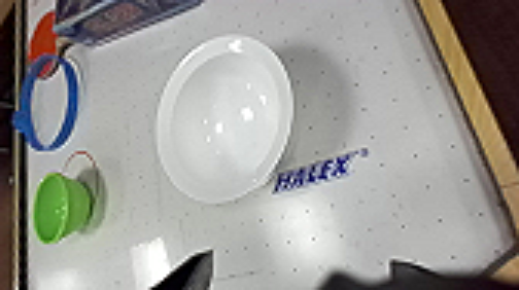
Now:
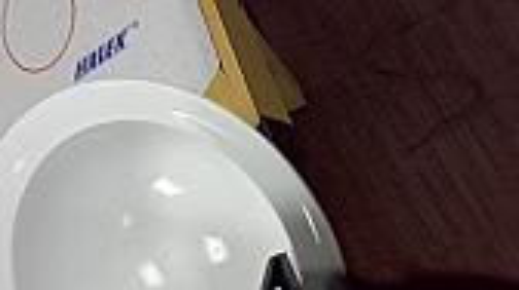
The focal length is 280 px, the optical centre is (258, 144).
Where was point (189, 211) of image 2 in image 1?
out of view
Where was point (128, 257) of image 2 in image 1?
out of view
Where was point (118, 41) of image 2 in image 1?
[338, 165]
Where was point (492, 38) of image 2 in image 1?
out of view
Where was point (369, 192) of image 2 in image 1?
out of view
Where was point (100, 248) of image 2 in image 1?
out of view
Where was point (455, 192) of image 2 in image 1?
out of view
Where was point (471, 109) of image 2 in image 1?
out of view
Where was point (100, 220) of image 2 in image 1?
out of view
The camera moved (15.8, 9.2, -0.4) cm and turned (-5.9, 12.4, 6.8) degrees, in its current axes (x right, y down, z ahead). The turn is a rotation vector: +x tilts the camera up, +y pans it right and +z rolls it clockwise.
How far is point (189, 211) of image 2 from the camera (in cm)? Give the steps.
Match in image 1: out of view, so can't triangulate
Depth ≈ 18.5 cm
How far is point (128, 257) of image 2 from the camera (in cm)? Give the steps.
Match in image 1: out of view, so can't triangulate
Depth ≈ 18.4 cm
